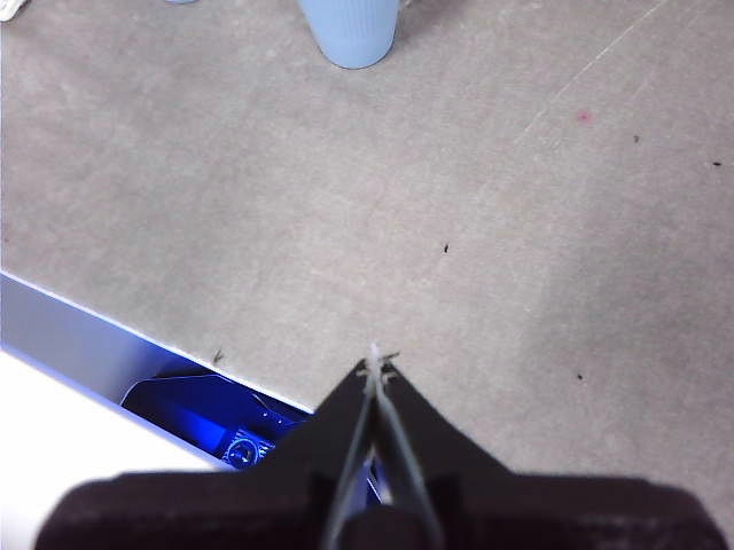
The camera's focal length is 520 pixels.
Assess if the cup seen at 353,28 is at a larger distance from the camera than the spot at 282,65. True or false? False.
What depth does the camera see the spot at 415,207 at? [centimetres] 34.7 cm.
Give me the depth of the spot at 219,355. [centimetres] 33.2 cm.
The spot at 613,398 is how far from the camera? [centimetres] 31.1 cm.
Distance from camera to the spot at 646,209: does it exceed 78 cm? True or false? False.
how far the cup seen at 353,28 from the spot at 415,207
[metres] 0.118 m.
